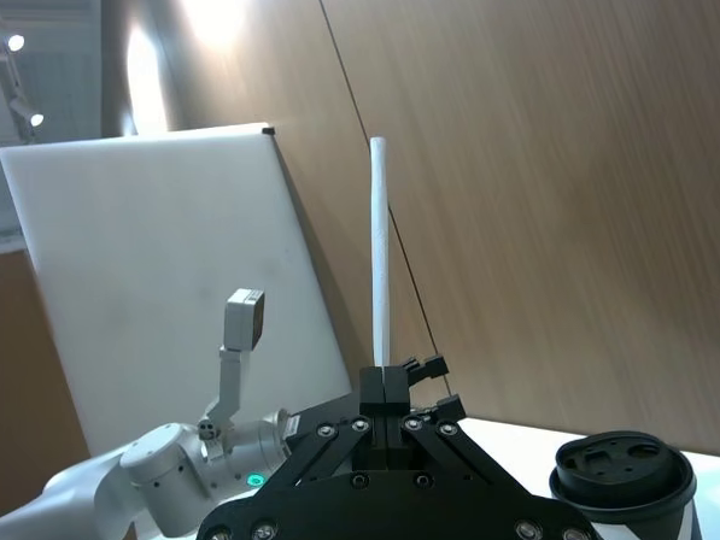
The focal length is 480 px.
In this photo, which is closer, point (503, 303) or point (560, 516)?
point (560, 516)

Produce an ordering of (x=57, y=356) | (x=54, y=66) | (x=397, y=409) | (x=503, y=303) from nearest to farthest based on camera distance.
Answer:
(x=397, y=409) → (x=503, y=303) → (x=57, y=356) → (x=54, y=66)

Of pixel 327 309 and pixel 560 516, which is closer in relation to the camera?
pixel 560 516

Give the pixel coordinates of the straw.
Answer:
(382,256)

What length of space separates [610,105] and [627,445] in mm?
317

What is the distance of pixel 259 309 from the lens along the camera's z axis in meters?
0.389

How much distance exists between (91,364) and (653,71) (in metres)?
0.941

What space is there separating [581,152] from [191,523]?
517 millimetres

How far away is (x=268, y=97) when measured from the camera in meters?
1.089

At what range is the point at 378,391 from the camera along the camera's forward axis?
0.533ft

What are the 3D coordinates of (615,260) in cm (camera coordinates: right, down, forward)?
(27.0, -1.0, 50.2)

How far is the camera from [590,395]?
1.891ft

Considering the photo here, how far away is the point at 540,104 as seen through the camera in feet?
1.716

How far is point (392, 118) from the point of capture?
0.742 meters

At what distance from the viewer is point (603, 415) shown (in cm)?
56.8

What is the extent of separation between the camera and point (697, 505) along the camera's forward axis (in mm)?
411

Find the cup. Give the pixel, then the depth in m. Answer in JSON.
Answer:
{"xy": [630, 486], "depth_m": 0.293}

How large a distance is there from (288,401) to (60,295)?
0.497m

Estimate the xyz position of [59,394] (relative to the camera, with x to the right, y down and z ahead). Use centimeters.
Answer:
(-53.6, 22.3, 83.0)
